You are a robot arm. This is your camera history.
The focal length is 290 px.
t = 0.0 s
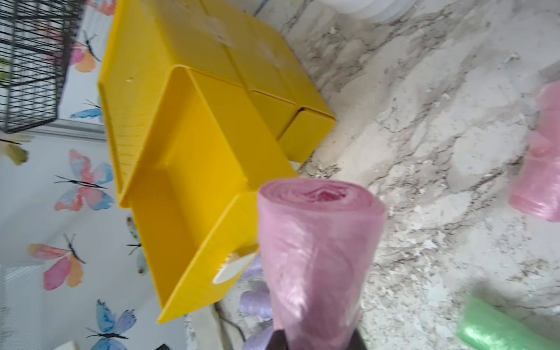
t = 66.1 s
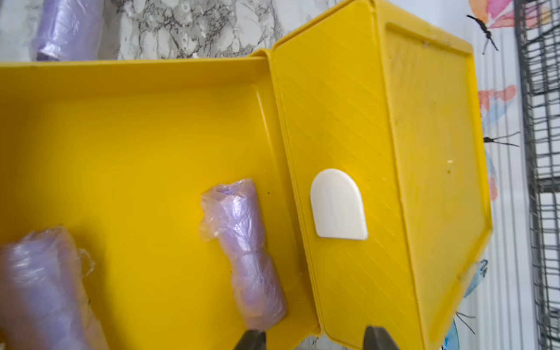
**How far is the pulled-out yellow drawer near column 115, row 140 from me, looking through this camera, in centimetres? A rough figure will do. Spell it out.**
Nineteen centimetres

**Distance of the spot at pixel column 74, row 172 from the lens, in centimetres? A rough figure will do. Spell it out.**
Seventeen centimetres

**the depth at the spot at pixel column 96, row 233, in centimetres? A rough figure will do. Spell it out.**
Eighteen centimetres

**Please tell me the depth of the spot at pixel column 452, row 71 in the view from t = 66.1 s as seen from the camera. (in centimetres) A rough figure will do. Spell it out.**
Twenty-two centimetres

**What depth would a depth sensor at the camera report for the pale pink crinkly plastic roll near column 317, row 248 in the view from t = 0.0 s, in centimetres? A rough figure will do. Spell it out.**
Seven centimetres

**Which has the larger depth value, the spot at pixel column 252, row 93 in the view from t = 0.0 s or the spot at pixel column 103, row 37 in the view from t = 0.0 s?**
The spot at pixel column 103, row 37 in the view from t = 0.0 s

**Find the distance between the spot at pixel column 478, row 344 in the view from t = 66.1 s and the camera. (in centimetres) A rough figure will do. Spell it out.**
Thirty-four centimetres

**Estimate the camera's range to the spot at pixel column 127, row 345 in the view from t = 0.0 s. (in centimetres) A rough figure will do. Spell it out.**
Seventy-one centimetres

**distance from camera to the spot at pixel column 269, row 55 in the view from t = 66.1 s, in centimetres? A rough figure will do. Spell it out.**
Eighteen centimetres

